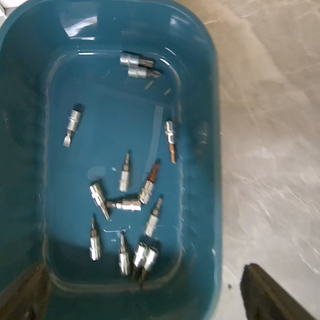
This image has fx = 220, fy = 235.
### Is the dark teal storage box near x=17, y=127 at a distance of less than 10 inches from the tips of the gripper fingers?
Yep

